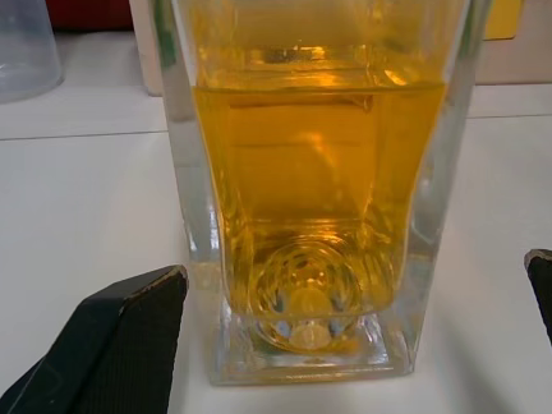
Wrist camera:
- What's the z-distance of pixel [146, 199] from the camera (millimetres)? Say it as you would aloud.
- one hundred ninety-nine millimetres
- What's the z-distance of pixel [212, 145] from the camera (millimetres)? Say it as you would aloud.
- one hundred one millimetres
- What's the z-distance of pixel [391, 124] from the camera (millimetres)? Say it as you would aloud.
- one hundred three millimetres
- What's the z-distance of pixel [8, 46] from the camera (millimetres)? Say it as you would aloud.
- two hundred sixty-six millimetres
